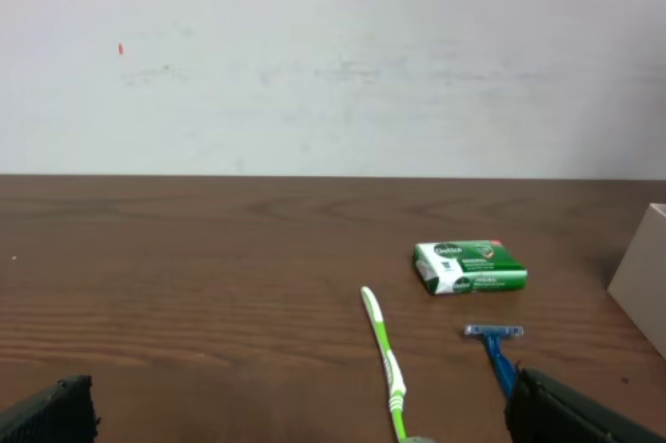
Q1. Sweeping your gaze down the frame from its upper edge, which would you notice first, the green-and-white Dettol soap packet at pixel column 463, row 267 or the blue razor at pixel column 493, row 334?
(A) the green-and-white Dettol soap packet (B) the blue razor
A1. (A)

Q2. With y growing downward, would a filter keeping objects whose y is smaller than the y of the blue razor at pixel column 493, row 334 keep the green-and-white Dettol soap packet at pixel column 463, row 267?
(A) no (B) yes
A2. (B)

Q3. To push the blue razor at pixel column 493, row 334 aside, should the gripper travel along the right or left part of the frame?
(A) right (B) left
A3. (A)

